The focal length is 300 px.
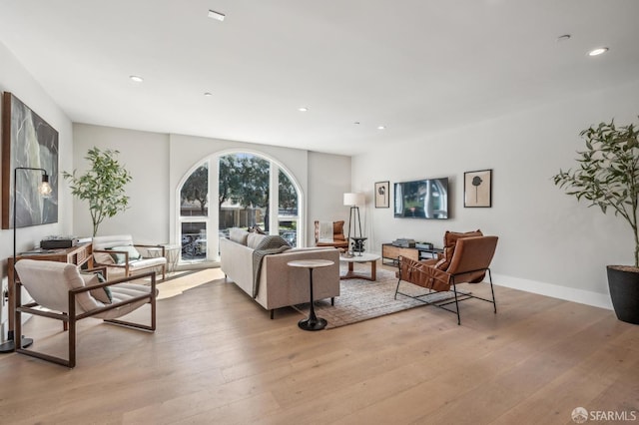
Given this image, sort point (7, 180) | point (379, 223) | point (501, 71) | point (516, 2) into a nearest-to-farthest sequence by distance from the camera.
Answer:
point (516, 2), point (7, 180), point (501, 71), point (379, 223)

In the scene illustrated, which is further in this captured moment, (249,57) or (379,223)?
(379,223)

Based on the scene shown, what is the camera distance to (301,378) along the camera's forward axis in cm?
212

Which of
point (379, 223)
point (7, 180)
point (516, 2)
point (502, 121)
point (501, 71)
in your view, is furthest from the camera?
point (379, 223)

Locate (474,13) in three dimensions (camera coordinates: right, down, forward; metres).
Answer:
(1.14, -1.47, 2.17)

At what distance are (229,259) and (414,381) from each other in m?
3.15

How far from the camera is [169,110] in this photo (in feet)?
14.1

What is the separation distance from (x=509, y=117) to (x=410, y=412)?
4477 mm

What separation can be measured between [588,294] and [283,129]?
501 centimetres

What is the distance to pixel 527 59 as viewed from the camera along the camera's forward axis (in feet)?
9.35

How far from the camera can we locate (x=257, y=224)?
664 cm

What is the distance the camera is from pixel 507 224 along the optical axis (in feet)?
14.9

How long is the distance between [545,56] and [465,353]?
9.28 ft

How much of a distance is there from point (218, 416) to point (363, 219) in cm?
611

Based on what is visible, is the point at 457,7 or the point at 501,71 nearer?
the point at 457,7

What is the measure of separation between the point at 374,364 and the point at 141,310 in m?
2.78

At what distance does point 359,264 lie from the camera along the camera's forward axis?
6.18 metres

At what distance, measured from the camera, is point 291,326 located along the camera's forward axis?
3016mm

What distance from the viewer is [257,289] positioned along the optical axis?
3338 mm

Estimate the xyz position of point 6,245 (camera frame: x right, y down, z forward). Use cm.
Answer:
(-283, 30, 266)

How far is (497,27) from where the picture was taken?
2.34 metres

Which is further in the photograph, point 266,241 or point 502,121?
point 502,121

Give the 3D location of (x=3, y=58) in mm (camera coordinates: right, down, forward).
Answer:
(-2814, -1373, 2627)
